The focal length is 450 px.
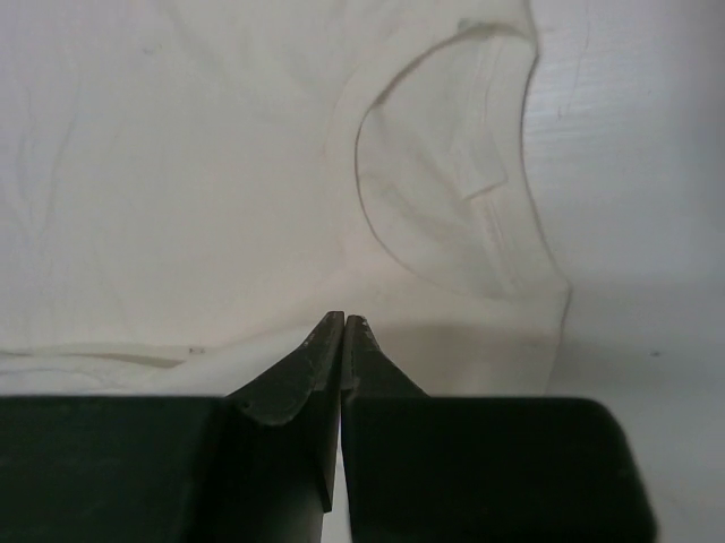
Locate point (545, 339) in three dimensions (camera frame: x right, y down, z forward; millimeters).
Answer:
(101, 34, 243)

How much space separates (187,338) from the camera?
344 millimetres

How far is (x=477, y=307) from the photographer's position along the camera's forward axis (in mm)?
255

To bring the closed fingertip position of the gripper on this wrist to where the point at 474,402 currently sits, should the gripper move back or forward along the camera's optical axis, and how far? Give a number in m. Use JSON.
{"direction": "back", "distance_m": 0.114}

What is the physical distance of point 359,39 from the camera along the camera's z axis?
0.26 meters

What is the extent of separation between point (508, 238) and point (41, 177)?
1.278ft

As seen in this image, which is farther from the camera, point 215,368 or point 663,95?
point 215,368

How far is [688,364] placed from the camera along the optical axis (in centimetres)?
21.9

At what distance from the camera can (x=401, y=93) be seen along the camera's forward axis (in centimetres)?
25.1

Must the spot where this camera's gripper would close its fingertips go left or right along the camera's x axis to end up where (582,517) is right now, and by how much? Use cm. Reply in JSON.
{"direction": "right", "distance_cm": 2.1}

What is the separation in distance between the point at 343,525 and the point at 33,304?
34.8 centimetres

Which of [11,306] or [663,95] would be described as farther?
[11,306]

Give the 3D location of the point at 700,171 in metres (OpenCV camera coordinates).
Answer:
(0.158, -0.050, 0.205)

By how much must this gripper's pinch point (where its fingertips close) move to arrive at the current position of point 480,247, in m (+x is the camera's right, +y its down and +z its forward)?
(0.072, -0.034, 0.099)

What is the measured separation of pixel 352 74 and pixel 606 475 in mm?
264

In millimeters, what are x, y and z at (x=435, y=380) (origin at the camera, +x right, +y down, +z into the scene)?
(45, 63, 272)

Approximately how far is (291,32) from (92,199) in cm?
21.8

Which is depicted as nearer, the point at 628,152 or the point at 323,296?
the point at 628,152

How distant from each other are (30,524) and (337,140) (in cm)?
26.0

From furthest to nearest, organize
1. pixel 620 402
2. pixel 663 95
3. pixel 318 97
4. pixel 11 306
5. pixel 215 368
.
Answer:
1. pixel 11 306
2. pixel 215 368
3. pixel 318 97
4. pixel 620 402
5. pixel 663 95

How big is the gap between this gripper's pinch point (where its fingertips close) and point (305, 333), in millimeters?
157

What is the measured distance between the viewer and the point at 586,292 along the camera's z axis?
0.23 meters

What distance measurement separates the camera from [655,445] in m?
0.23

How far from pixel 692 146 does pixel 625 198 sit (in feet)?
0.11

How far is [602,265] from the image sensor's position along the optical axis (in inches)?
8.93

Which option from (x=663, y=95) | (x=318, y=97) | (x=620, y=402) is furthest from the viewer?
(x=318, y=97)

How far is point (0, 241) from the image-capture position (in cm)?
41.7
